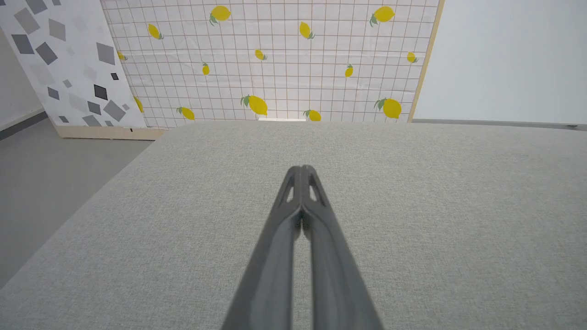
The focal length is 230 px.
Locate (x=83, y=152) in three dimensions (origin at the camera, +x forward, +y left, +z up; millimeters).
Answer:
(1099, 1070, 22)

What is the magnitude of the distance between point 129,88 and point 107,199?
0.91 meters

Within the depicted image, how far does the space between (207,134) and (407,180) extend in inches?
14.62

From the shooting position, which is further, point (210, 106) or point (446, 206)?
point (210, 106)

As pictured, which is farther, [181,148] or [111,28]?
[111,28]

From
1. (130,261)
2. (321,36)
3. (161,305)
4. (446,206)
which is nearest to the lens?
(161,305)

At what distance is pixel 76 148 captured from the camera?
1129 mm

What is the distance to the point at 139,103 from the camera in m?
1.04

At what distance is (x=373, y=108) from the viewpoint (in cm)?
98.2

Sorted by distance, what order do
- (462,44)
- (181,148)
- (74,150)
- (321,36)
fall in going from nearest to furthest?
(181,148)
(321,36)
(462,44)
(74,150)

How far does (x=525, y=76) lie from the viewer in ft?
3.31

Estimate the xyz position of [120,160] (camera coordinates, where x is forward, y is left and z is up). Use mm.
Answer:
(1037, 819, -16)

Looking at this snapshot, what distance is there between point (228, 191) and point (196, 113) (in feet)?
2.86

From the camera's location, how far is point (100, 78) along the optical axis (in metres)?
0.97

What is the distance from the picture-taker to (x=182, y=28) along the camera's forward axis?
2.774 feet

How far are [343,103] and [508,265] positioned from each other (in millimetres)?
840

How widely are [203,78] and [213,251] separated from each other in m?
0.89

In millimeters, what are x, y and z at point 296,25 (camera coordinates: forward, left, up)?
(820, -10, 485)

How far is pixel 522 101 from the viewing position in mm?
1079

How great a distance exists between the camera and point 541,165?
33.8 cm

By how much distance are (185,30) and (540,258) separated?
110.0 cm

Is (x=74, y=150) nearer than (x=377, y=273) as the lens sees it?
No

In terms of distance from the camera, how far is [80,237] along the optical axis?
0.26m
